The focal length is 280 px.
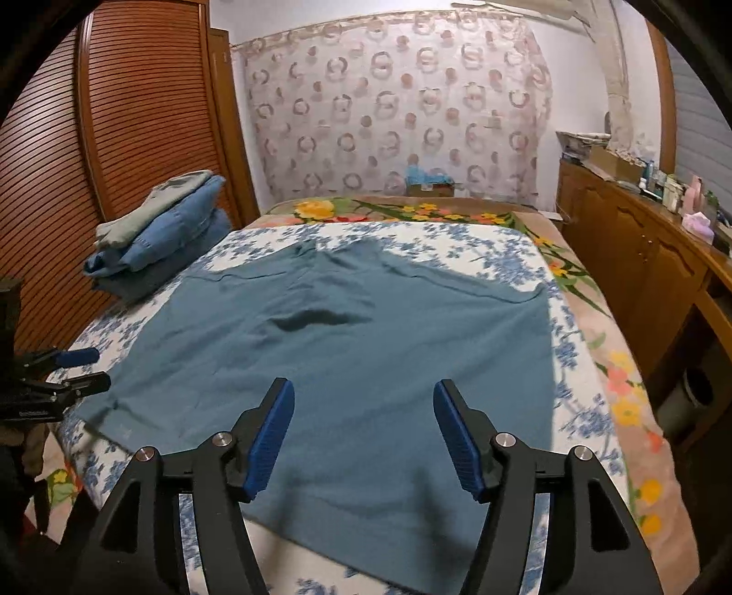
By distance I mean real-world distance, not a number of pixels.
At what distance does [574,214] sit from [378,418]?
2.238 metres

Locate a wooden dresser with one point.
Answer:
(640, 256)

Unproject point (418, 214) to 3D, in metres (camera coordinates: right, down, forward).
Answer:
(0.278, -0.491, 1.332)

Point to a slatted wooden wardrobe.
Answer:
[114, 137]

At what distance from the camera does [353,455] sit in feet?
0.691

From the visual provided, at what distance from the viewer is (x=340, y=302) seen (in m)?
0.356

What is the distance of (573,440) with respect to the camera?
18.3 cm

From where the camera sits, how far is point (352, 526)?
0.162 meters

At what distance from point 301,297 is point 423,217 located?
1.097 m

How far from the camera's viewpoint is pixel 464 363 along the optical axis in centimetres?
26.4

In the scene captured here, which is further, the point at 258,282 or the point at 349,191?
the point at 349,191

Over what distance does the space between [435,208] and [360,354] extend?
1318 mm

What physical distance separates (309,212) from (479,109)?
160.4cm

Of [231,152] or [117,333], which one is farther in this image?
[231,152]

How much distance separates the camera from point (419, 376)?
0.853 ft

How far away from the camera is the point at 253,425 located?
87mm

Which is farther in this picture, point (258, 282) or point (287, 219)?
point (287, 219)

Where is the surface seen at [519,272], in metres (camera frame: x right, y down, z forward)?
(0.234, -0.063, 0.380)

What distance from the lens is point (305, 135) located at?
2.115 metres
